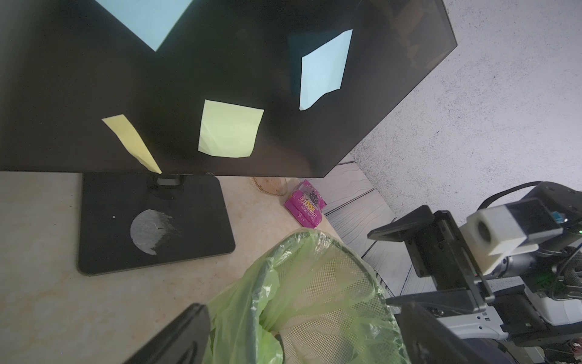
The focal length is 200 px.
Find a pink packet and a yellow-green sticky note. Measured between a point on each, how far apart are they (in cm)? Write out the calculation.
Pink packet: pixel (306, 203), depth ≈ 66.5 cm
Yellow-green sticky note: pixel (118, 123), depth ≈ 20.9 cm
Difference in the image plane ≈ 24.3 cm
Depth difference = 66.5 - 20.9 = 45.6 cm
Distance = √(difference in the image plane² + depth difference²) = √(24.3² + 45.6²) = 51.7 cm
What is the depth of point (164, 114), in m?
0.22
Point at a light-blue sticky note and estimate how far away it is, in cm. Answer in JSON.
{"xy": [324, 62], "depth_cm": 25.5}
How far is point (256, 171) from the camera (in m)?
0.39
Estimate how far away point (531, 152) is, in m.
0.54
